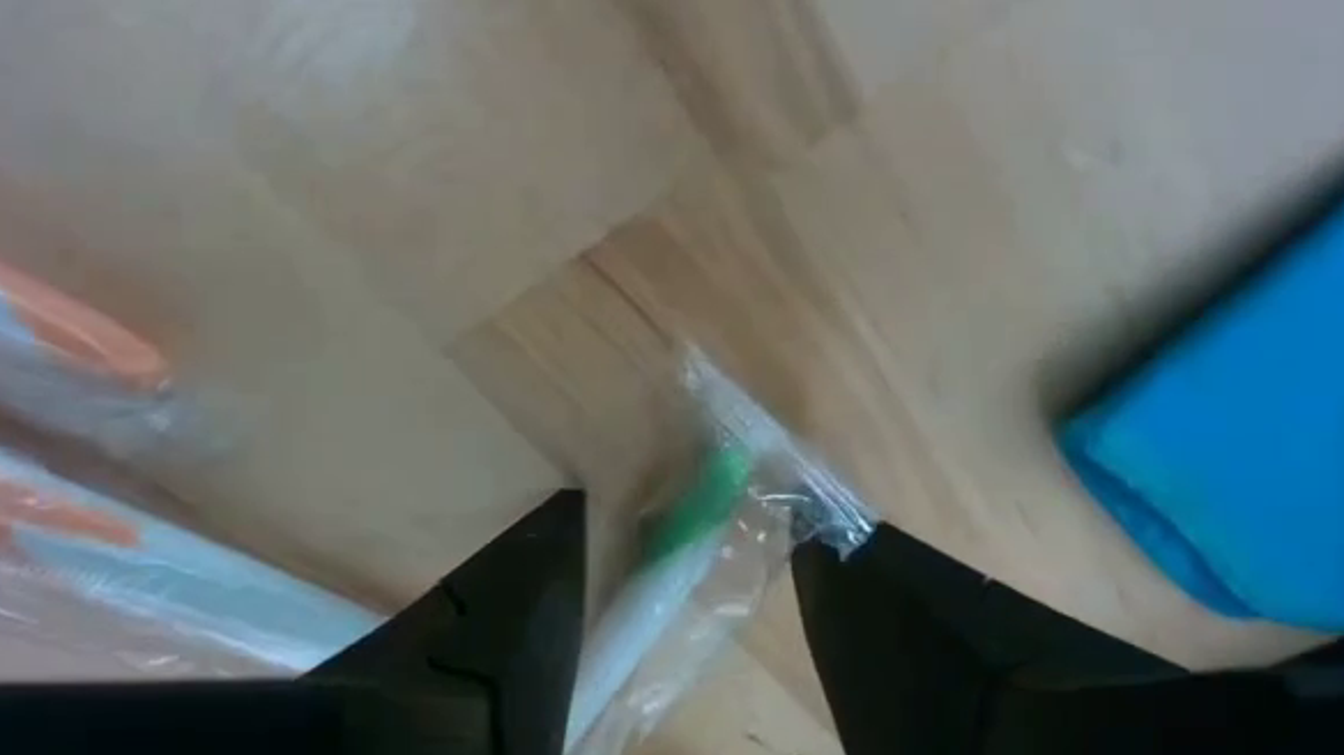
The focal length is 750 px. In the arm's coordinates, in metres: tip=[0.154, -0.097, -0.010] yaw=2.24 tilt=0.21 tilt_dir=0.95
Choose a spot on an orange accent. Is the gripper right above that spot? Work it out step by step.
Orange accent: pixel (67, 323)
Spot straight below the gripper: (704, 525)
Error right in the image ≈ -0.074 m
Error up in the image ≈ 0.037 m
Image right, in the arm's axes = (cos(yaw), sin(yaw)) = (cos(2.24), sin(2.24)) = (-0.620, 0.784)
Image up, in the arm's axes = (-sin(yaw), cos(yaw)) = (-0.784, -0.620)
Move = error right × image right + error up × image up = -0.074 × (-0.620, 0.784) + 0.037 × (-0.784, -0.620) = (0.017, -0.081) m
New position = tip + move = (0.154, -0.097) + (0.017, -0.081) = (0.171, -0.178) m
Length of the move = √(0.017² + (-0.081)²) = 0.083 m
Lined up (within 0.02 m)? 0.083 ≥ 0.02, so no
